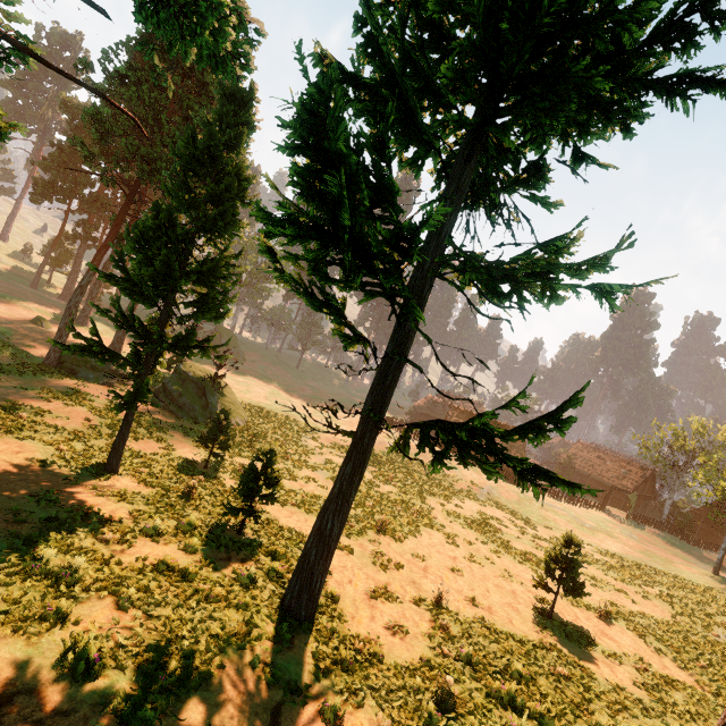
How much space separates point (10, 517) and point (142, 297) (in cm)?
794

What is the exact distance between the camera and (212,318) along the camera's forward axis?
15.1 metres

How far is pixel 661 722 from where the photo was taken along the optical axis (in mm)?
10266

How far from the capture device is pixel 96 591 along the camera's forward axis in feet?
26.7

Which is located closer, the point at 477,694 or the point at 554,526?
the point at 477,694

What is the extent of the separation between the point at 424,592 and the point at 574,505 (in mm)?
42227

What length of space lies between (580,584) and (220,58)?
2142 centimetres

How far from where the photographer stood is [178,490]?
1511 cm

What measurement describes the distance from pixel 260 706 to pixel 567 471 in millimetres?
68495

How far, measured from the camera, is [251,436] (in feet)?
95.4

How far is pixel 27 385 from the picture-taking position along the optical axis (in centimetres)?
2183

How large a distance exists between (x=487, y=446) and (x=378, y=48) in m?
10.7

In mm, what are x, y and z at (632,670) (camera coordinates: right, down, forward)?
(9445, 10798, 12727)

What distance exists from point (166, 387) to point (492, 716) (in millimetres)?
28031

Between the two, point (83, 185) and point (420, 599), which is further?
point (83, 185)

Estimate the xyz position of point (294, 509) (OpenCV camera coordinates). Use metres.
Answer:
(-3.49, 7.47, 18.47)

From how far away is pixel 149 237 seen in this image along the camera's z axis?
13.5 metres

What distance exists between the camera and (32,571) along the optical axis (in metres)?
7.78

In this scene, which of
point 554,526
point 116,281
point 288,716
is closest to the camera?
point 288,716

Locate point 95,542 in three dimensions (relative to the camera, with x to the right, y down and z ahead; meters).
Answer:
(-7.19, 4.84, 9.77)

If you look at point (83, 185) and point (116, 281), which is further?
point (83, 185)

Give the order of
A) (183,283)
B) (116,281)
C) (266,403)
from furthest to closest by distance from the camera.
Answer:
(266,403)
(116,281)
(183,283)

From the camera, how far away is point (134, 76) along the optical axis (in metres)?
23.8
